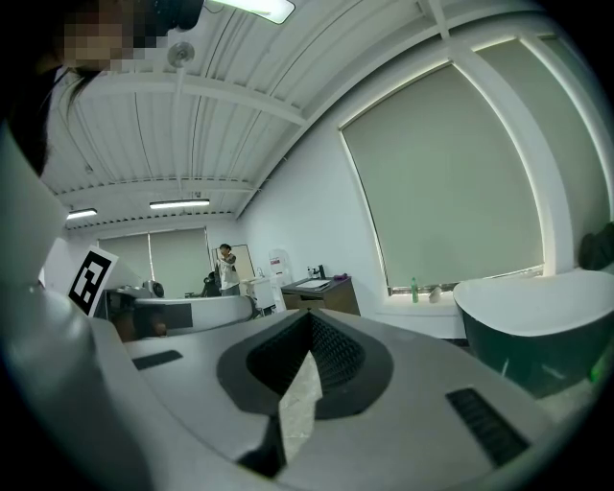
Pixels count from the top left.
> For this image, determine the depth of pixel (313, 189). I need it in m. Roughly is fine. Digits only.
1.92
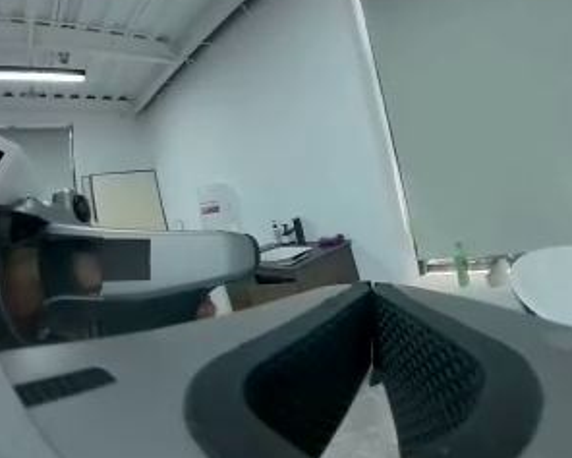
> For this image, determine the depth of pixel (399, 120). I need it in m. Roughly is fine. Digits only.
1.55
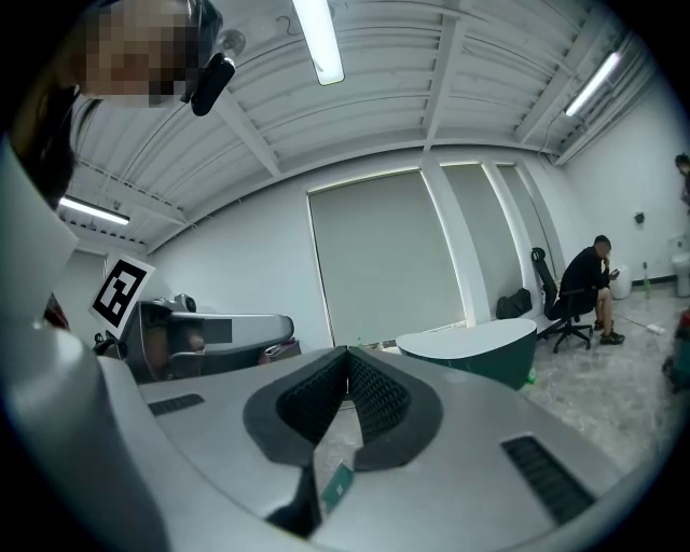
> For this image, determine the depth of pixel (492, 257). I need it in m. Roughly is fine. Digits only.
1.64
